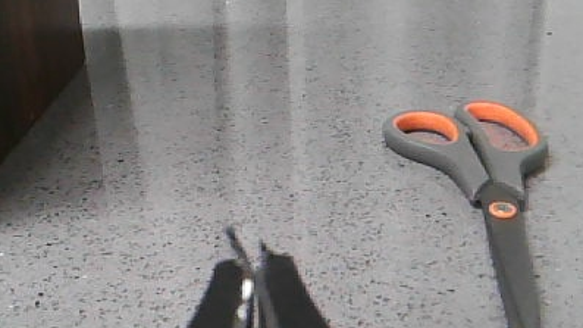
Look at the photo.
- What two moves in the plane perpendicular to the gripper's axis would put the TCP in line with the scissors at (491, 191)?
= right 10.7cm and down 7.3cm
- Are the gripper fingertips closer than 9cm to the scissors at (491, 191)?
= no
